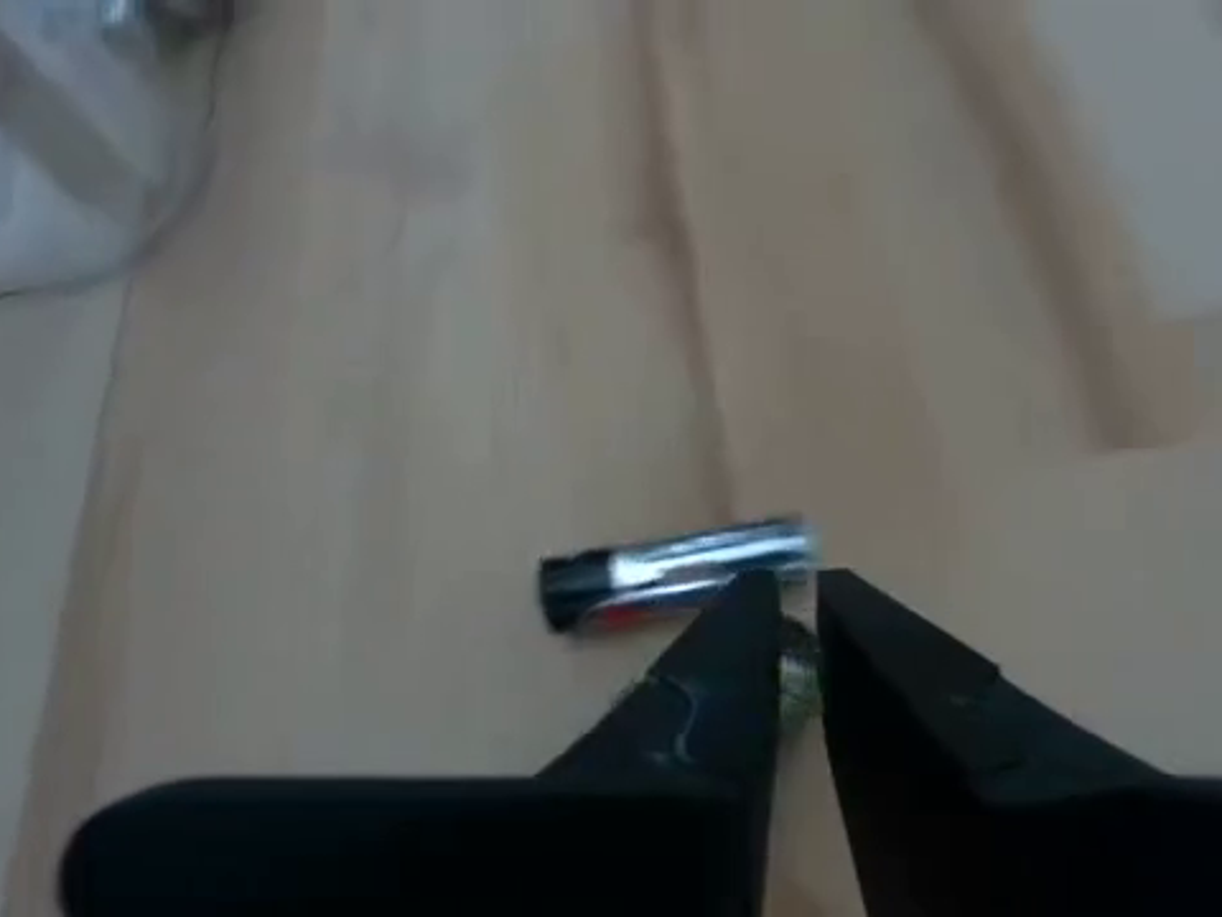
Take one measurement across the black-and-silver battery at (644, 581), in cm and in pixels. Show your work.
Actual size ≈ 4.9 cm
Edges: (540, 599), (816, 553)
Size in the image = √((816 - 540)² + (599 - 553)²) = 280 px
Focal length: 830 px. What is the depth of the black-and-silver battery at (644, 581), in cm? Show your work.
Depth = focal length · actual size / size in the image = 830 · 4.9 / 280 = 14.5 cm
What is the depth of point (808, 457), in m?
0.162
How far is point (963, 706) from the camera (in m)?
0.068
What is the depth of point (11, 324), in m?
0.201
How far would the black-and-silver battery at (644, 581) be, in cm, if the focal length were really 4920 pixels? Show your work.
Depth = focal length · actual size / size in the image = 4920 · 4.9 / 280 = 86.1 cm
